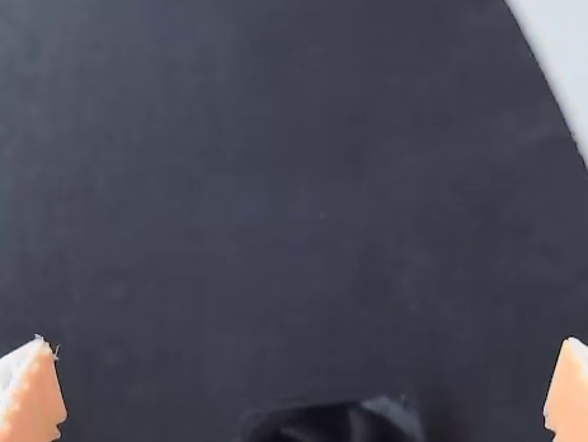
Between the surface at x=153, y=89 and the surface at x=353, y=211, which is further from where the shot was taken? Format: JSON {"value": "surface at x=153, y=89"}
How much distance lies between the surface at x=353, y=211 and the surface at x=466, y=224, point to point, in inches? Format: JSON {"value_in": 3}
Tell me how far into the scene the surface at x=226, y=163 sits, measured from the camera. [inches] Format: JSON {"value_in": 19}
